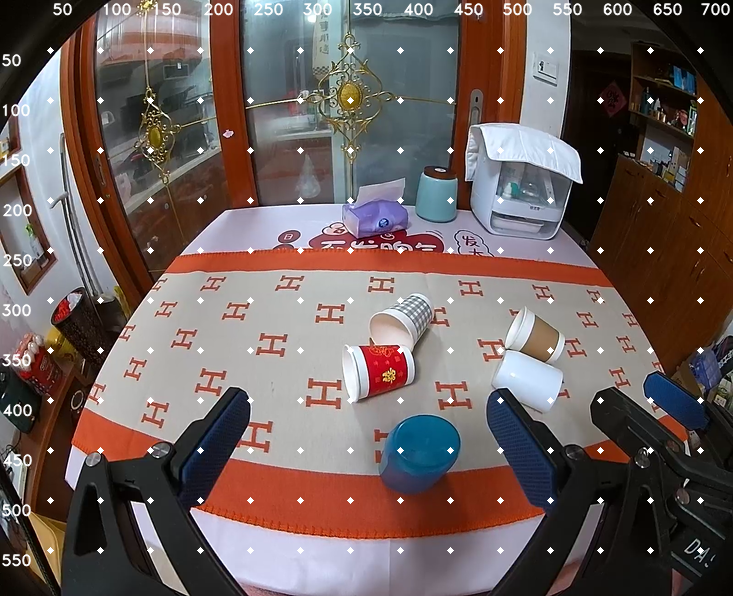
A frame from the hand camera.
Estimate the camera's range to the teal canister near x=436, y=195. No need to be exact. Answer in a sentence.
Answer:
From the viewpoint of this photo, the teal canister near x=436, y=195 is 27 inches away.
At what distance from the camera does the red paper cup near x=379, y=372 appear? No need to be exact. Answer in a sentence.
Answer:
The camera's distance to the red paper cup near x=379, y=372 comes out to 13 inches.
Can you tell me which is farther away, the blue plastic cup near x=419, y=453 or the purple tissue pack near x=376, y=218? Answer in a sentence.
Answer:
Between the blue plastic cup near x=419, y=453 and the purple tissue pack near x=376, y=218, the object deeper in the scene is the purple tissue pack.
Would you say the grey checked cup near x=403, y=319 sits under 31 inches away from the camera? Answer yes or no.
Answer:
Yes.
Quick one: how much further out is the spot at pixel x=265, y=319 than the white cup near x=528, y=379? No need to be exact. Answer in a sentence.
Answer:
The additional distance from the camera to the spot at pixel x=265, y=319, beyond the white cup near x=528, y=379, is 6 inches.
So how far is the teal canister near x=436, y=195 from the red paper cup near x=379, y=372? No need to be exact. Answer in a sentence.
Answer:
The direct distance between the teal canister near x=436, y=195 and the red paper cup near x=379, y=372 works out to 21 inches.
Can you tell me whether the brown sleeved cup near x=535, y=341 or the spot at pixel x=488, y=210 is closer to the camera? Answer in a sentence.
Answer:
In the depth comparison of the brown sleeved cup near x=535, y=341 and the spot at pixel x=488, y=210, the closer one is the brown sleeved cup near x=535, y=341.
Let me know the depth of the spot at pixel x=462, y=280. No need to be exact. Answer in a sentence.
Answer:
As far as I can tell, the spot at pixel x=462, y=280 is 21 inches from the camera.
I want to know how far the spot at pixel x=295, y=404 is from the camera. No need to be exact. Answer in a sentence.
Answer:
In camera coordinates, the spot at pixel x=295, y=404 has a depth of 14 inches.
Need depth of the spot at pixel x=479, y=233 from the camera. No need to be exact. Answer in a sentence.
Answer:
The image puts the spot at pixel x=479, y=233 at a depth of 27 inches.
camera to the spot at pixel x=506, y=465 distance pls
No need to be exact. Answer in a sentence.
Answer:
The depth at the spot at pixel x=506, y=465 is 11 inches.
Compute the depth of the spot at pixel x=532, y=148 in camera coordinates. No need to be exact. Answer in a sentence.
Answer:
The distance from the camera to the spot at pixel x=532, y=148 is 20 inches.
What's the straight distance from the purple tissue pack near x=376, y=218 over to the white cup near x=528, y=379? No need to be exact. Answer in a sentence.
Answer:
Measured in 3D, the distance from the purple tissue pack near x=376, y=218 to the white cup near x=528, y=379 is 19 inches.
